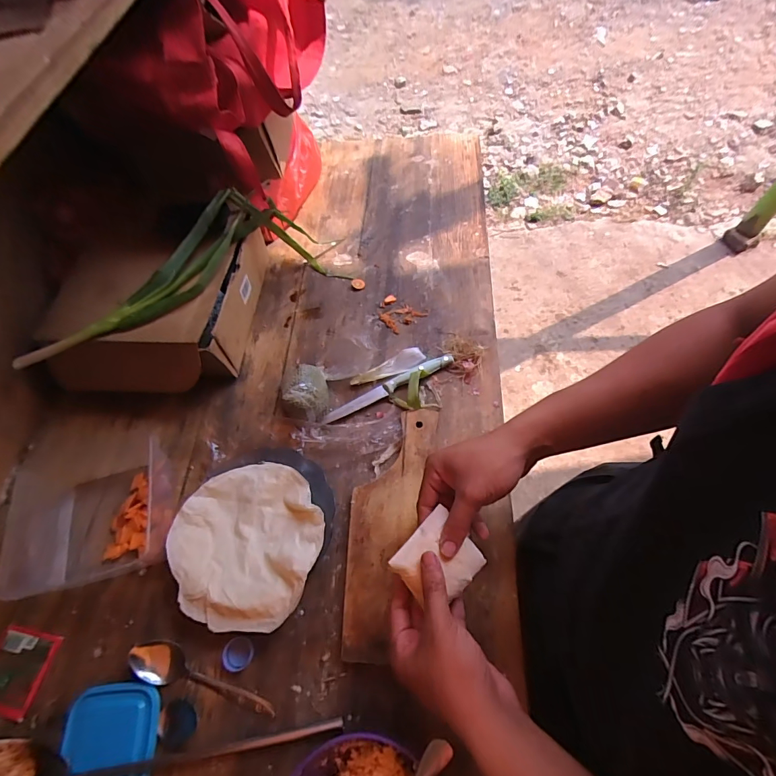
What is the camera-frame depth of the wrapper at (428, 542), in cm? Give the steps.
Edges: (413, 532), (462, 592)
Real span across the view ≈ 7.4 cm
Apparent span = √((462 - 413)² + (592 - 532)²) = 77 px
Focal length ≈ 400 px
Distance from the camera = focal length · real span / apparent span = 400 · 7.4 / 77 = 38.4 cm
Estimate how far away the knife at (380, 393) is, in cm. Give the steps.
Edges: (323, 423), (451, 355)
Real span across the view ≈ 21.5 cm
Apparent span = √((451 - 323)² + (423 - 355)²) = 145 px
Distance from the camera = focal length · real span / apparent span = 400 · 21.5 / 145 = 59.3 cm
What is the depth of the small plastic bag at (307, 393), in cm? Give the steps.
Edges: (305, 363), (305, 421)
Real span across the view ≈ 8.2 cm
Apparent span = 421 - 363 = 58 px
Distance from the camera = focal length · real span / apparent span = 400 · 8.2 / 58 = 56.6 cm
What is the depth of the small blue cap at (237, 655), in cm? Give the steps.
Edges: (237, 636), (237, 673)
Real span across the view ≈ 4.2 cm
Apparent span = 673 - 636 = 37 px
Distance from the camera = focal length · real span / apparent span = 400 · 4.2 / 37 = 45.4 cm
